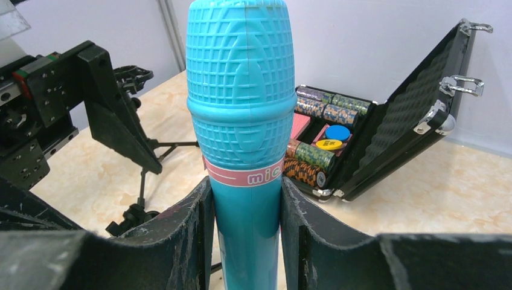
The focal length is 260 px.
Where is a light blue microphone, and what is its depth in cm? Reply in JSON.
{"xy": [240, 67], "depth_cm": 8.7}
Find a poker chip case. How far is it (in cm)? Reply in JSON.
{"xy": [404, 135], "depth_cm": 28.3}
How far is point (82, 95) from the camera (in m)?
0.219
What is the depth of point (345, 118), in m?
0.561
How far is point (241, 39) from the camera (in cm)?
8.4
